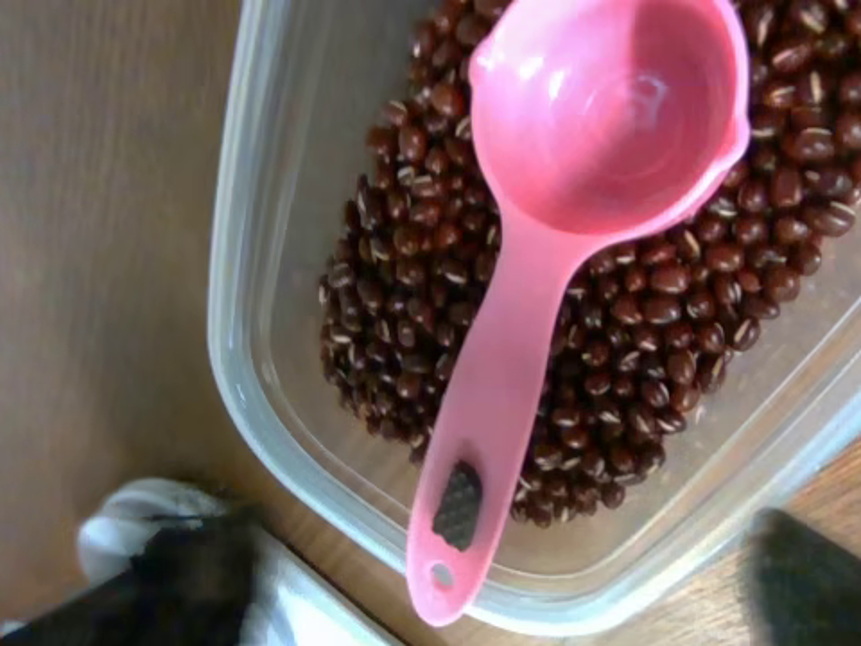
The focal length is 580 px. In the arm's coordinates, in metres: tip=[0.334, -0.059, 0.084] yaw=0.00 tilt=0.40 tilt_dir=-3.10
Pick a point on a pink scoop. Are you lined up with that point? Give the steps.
Pink scoop: pixel (610, 78)
Spot straight below the gripper: (592, 398)
Gap right in the picture ≈ -0.003 m
Gap up in the picture ≈ 0.066 m
Picture right, in the arm's axes = (cos(yaw), sin(yaw)) = (cos(0.00), sin(0.00)) = (1.000, 0.000)
Picture up, in the arm's axes = (-sin(yaw), cos(yaw)) = (0.000, 1.000)
Move = gap right · picture right + gap up · picture up = -0.003 · (1.000, 0.000) + 0.066 · (0.000, 1.000) = (-0.003, 0.066) m
New position = tip + move = (0.334, -0.059) + (-0.003, 0.066) = (0.331, 0.007) m
Distance to move = √((-0.003)² + 0.066²) = 0.066 m
Lined up (within 0.02 m)? 0.066 ≥ 0.02, so no
